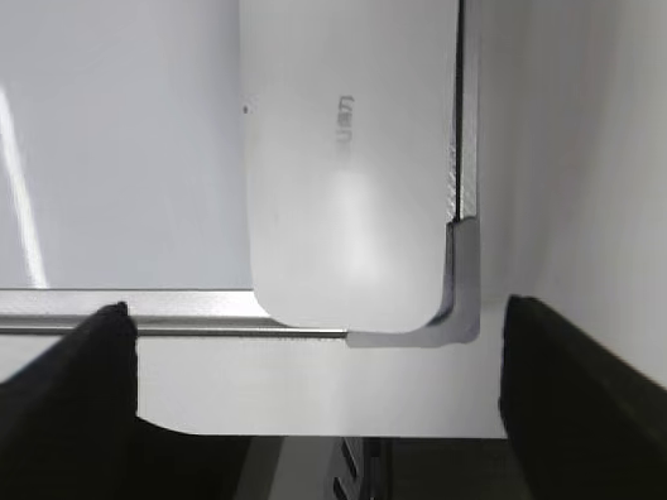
How far from the camera would you say the grey corner cap is in centimeters? Roughly is fine. Answer in JSON. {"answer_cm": 23}
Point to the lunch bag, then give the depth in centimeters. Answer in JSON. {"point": null, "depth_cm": null}
